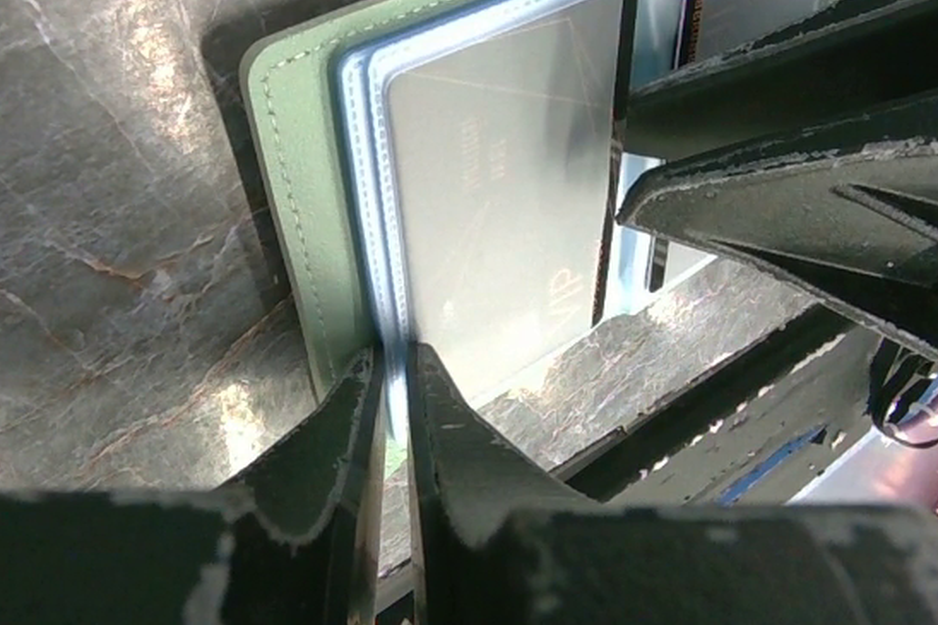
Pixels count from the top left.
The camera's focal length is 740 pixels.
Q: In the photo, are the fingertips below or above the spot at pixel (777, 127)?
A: below
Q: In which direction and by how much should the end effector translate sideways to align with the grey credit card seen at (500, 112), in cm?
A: right: 1.9 cm
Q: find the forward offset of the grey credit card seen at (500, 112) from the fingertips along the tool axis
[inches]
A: 0.9 in
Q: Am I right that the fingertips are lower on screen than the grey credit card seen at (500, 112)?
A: yes
